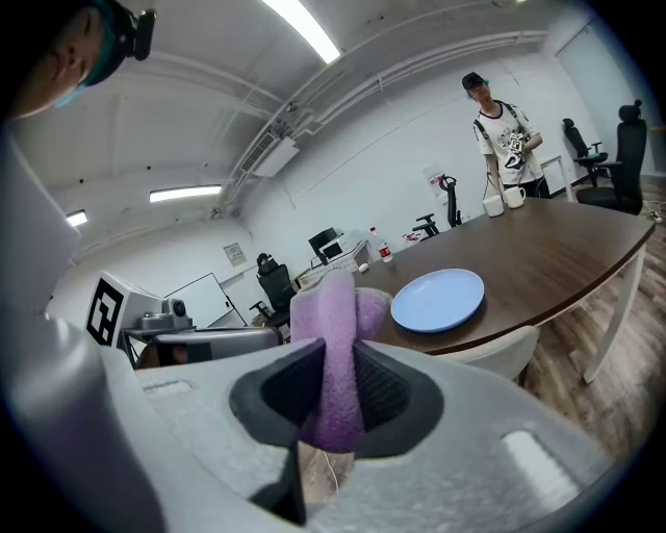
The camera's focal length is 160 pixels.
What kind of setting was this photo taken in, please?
It was taken indoors, in a white-walled office-like room with desk chairs and ceiling lights.
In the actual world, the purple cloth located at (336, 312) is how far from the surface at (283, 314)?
6.8ft
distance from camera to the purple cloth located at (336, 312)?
0.4ft
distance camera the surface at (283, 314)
6.4ft
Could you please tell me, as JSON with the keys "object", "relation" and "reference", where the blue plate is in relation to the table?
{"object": "blue plate", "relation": "on", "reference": "table"}
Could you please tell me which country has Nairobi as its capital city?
Nairobi is the capital city of Kenya.
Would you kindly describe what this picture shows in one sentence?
A gripper holds a fuzzy purple cloth in front of a brown table with a blue plate, a bottle and white mugs, while a person in a cap stands on the far side and another person's face is partly visible at the upper left.
